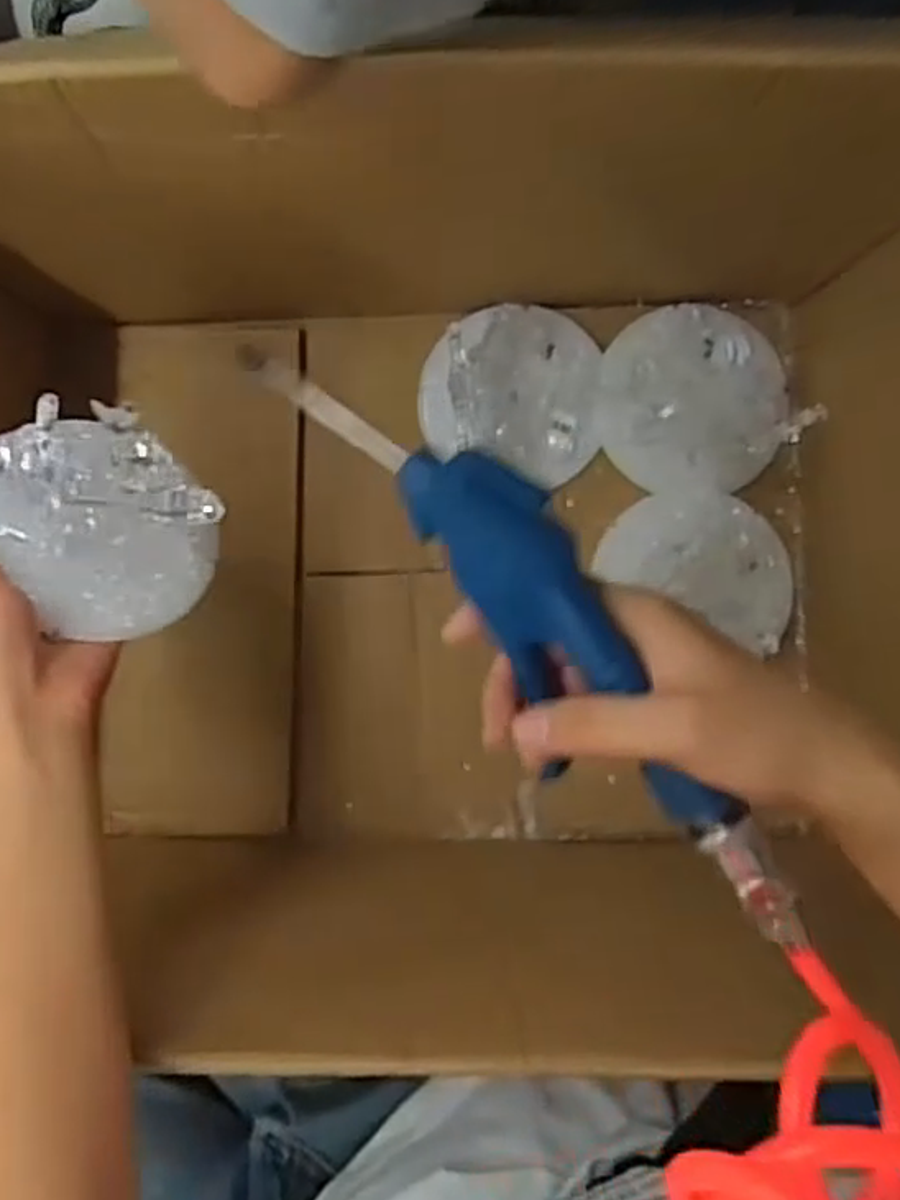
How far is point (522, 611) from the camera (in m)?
0.321
